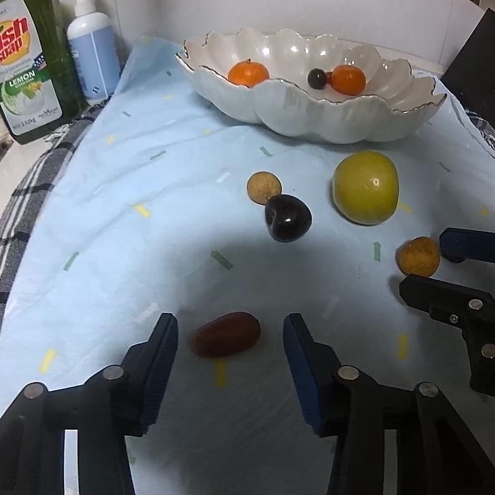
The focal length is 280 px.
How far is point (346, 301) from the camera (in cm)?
14.2
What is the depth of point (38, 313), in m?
0.135
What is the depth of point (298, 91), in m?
0.157
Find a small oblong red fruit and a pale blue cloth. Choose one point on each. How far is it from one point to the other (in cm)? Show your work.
Small oblong red fruit: at (227, 334), depth ~ 12.4 cm
Pale blue cloth: at (124, 229), depth ~ 17.4 cm
Gap in the image plane ~ 8.5 cm
Depth gap = 17.4 - 12.4 = 5.0 cm
Total distance = sqrt(gap in the image plane**2 + depth gap**2) = sqrt(8.5**2 + 5.0**2) = 9.9 cm
